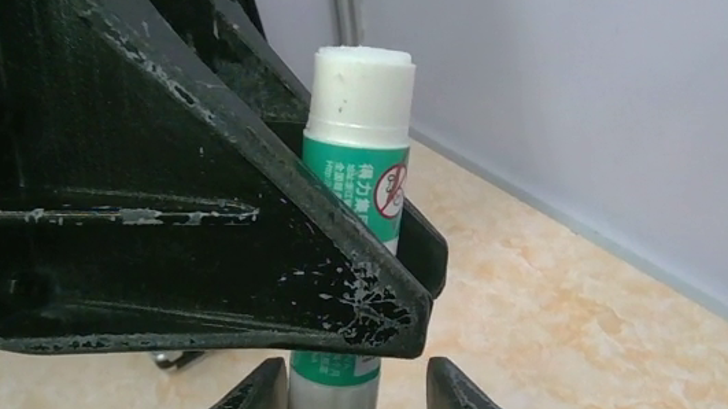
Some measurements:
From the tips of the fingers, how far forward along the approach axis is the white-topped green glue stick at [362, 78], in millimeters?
8 millimeters more.
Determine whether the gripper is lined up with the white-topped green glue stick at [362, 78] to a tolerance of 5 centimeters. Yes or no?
no
